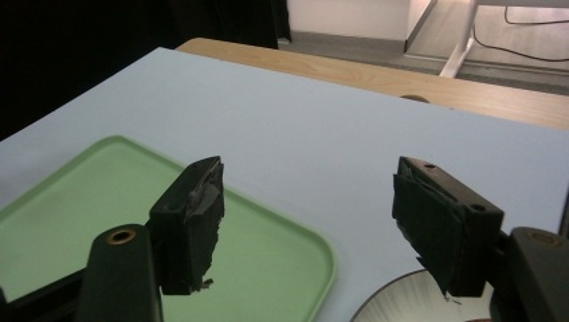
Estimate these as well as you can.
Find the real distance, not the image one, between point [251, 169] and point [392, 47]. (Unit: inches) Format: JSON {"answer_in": 62.6}
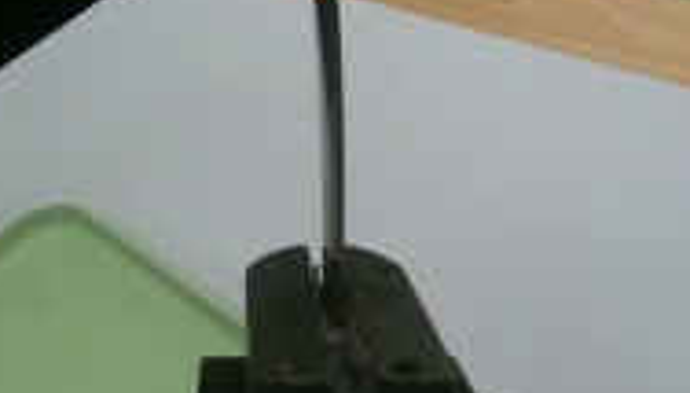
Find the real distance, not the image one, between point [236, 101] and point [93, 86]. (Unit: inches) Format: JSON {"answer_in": 4.8}
